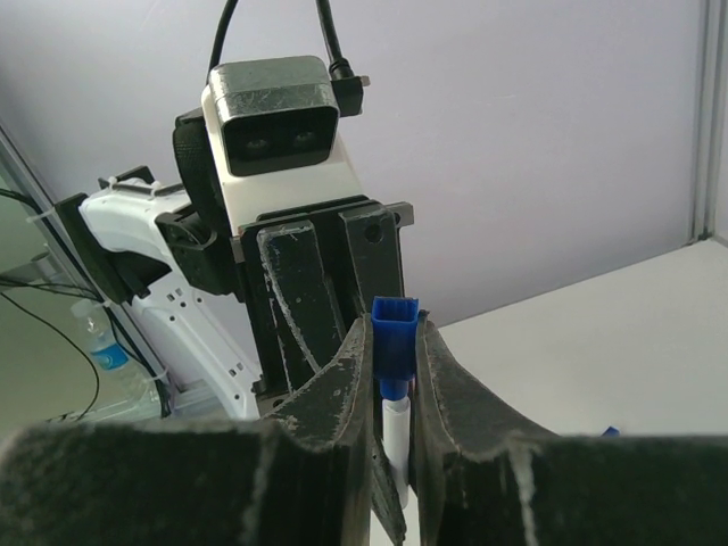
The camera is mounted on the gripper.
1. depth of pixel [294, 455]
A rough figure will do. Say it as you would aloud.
Four centimetres.
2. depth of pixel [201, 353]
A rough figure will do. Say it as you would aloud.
Fifty-four centimetres.
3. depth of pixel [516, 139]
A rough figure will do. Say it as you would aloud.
Seventy-seven centimetres.
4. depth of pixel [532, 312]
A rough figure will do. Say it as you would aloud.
Eighty centimetres.
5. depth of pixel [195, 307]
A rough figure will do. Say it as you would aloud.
Fifty-five centimetres.
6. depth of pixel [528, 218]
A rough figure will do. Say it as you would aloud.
Eighty-four centimetres.
